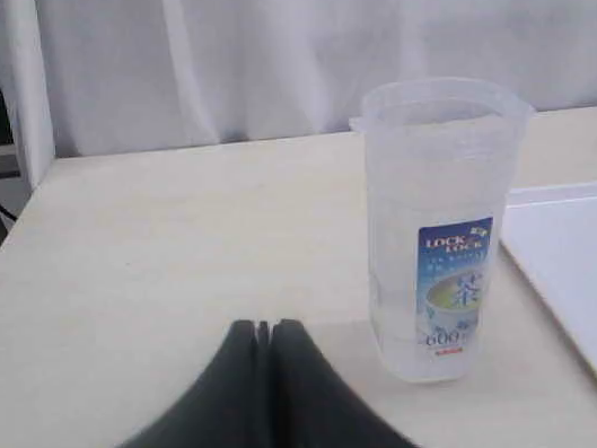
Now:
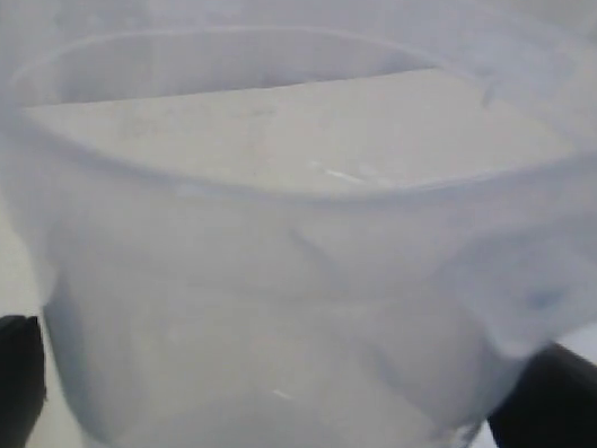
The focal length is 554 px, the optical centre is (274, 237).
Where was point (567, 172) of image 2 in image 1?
out of view
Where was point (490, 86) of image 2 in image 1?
out of view
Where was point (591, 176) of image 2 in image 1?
out of view
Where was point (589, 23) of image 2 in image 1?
out of view
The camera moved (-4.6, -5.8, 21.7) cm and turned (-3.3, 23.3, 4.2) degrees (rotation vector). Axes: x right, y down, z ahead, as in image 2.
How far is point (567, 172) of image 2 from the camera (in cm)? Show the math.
Same point in image 1: out of view, so can't triangulate
Depth by eye ≈ 40.4 cm
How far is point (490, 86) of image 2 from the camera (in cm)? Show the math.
Same point in image 1: out of view, so can't triangulate
Depth by eye ≈ 54.8 cm
